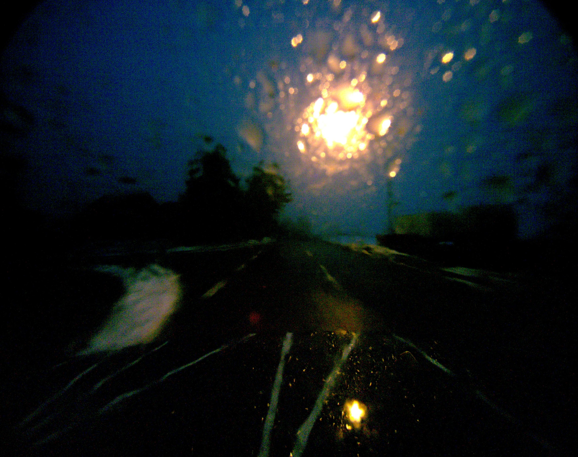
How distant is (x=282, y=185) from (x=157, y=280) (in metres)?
40.5

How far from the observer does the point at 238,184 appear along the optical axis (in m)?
27.3

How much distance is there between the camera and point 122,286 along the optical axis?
6.57m

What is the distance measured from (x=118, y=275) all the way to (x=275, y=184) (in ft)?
118

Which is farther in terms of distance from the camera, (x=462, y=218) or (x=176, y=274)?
(x=462, y=218)

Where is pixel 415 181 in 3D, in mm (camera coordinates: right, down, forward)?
(858, -336, 1393)

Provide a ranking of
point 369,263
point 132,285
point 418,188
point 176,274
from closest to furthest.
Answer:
point 418,188 < point 132,285 < point 176,274 < point 369,263

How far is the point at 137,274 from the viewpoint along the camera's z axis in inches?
296

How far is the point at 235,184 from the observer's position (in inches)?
1087

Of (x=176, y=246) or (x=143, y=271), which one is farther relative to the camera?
(x=176, y=246)

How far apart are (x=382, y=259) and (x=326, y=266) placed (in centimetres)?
340

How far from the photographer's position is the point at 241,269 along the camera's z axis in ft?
28.1

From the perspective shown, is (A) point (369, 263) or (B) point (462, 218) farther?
(B) point (462, 218)

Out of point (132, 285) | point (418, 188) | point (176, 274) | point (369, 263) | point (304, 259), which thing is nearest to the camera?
point (418, 188)

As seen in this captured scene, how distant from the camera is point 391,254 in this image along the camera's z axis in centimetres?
1139

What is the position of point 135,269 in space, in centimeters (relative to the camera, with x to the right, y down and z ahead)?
(-764, 190, 1006)

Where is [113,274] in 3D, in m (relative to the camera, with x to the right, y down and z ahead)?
(-7.18, 1.77, 8.27)

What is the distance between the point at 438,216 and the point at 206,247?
2052 cm

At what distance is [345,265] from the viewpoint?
8.65 meters

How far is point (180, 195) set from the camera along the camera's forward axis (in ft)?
85.4

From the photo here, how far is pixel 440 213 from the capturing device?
1425 cm

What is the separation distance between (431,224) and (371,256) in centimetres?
626

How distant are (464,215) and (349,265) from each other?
1068cm
